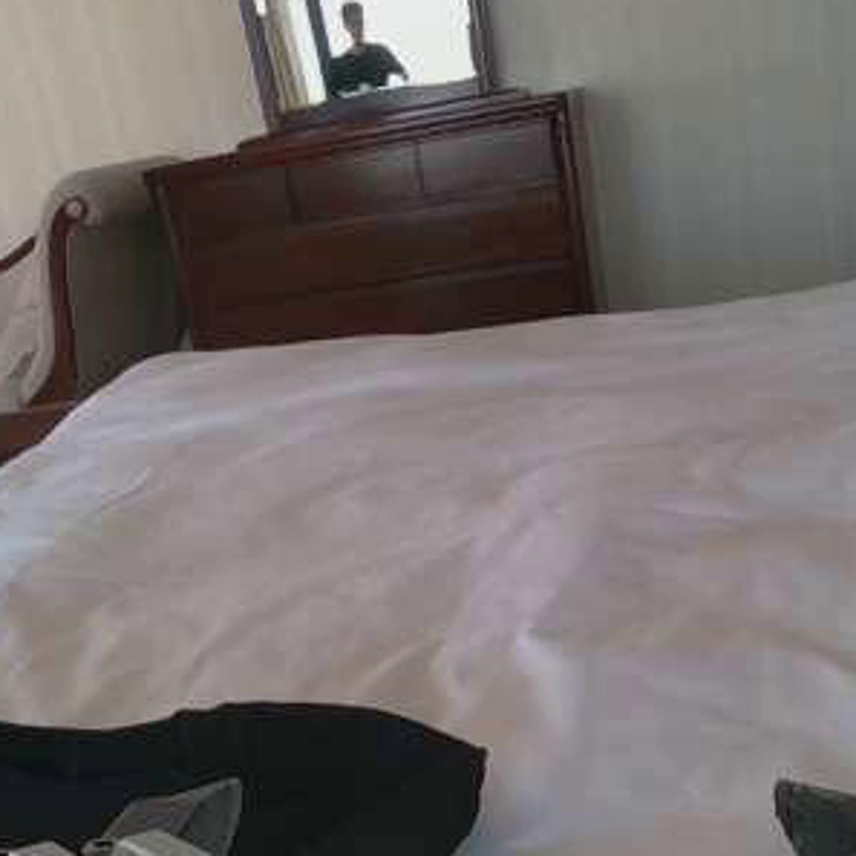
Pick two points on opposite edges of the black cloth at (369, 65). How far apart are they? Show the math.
Real size ≈ 22.3 cm
Edges: (325, 73), (399, 61)
Size in pixels = √((399 - 325)² + (73 - 61)²) = 75 px
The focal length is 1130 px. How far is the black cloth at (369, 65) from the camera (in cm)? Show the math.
Depth = focal length · real size / size in pixels = 1130 · 22.3 / 75 = 336.0 cm
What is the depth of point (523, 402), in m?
1.135
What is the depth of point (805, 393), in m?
0.999
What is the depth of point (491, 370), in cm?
127.7
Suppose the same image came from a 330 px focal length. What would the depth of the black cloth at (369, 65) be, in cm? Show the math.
Depth = focal length · real size / size in pixels = 330 · 22.3 / 75 = 98.1 cm
